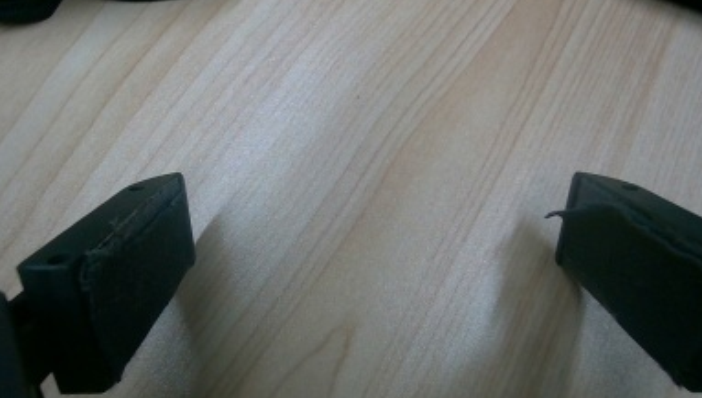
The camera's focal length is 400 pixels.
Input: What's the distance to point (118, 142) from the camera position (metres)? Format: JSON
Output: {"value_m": 0.112}
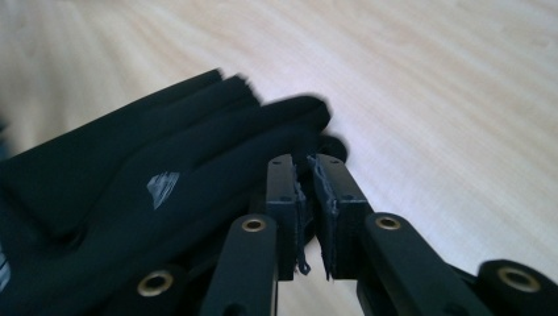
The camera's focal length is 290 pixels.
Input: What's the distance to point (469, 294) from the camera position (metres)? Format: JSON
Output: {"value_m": 0.047}
